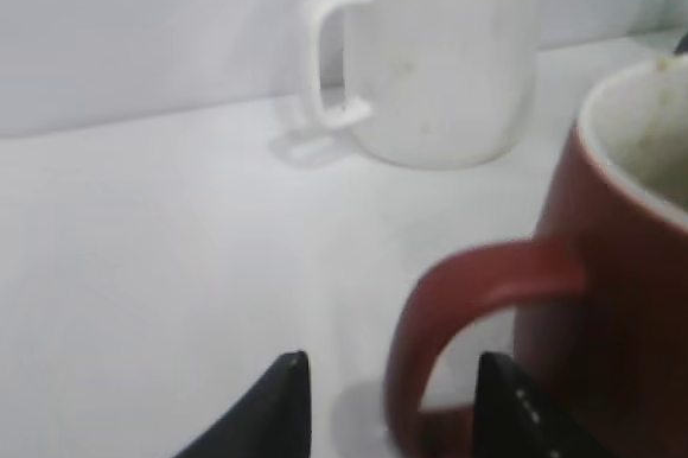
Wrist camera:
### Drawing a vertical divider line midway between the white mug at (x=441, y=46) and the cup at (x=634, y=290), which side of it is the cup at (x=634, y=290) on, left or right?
right

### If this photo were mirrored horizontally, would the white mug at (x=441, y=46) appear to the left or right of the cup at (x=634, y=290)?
right

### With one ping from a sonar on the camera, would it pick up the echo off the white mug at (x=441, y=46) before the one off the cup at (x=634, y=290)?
no

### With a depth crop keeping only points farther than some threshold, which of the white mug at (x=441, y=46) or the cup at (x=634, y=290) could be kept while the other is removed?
the white mug

